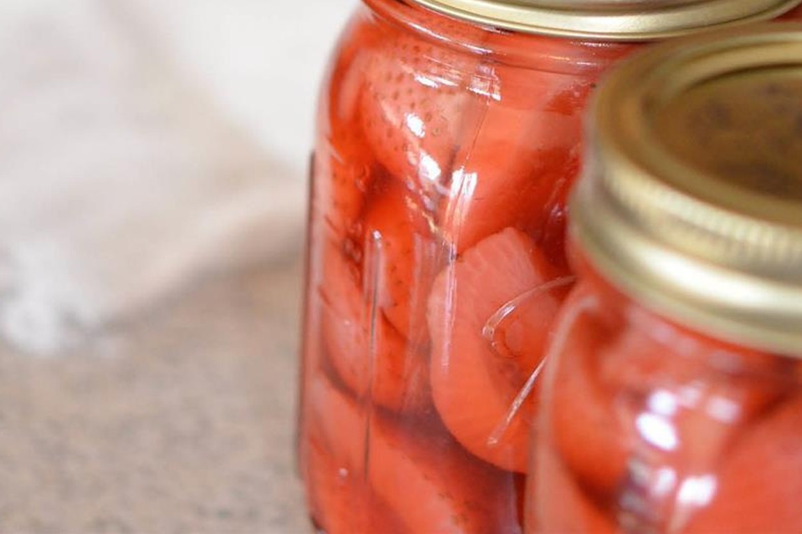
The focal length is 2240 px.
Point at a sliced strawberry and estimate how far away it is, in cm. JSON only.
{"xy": [491, 344], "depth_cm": 35.2}
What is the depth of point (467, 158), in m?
0.351
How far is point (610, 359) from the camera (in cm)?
30.5
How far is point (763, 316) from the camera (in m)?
0.285
